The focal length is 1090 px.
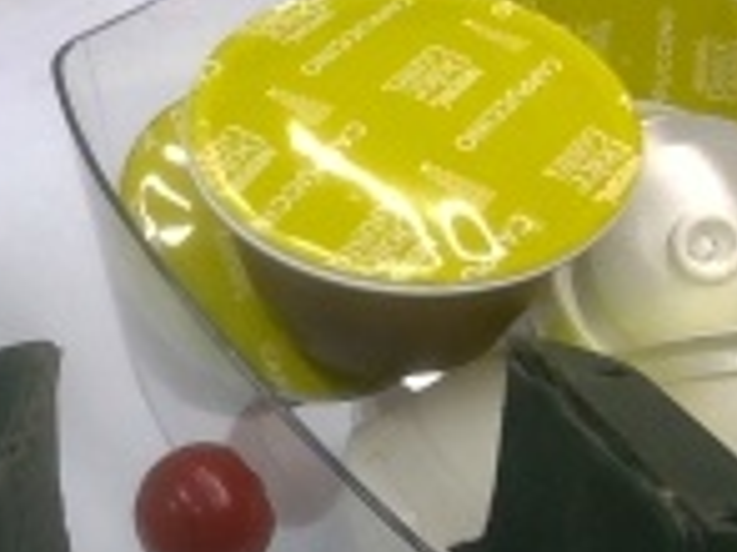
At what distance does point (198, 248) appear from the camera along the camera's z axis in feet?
0.49

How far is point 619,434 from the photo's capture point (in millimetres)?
86

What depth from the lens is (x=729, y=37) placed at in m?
0.19

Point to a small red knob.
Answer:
[203, 514]

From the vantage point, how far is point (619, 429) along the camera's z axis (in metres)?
0.09

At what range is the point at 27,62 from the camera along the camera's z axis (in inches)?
15.77

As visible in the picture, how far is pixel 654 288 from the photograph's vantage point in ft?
0.47
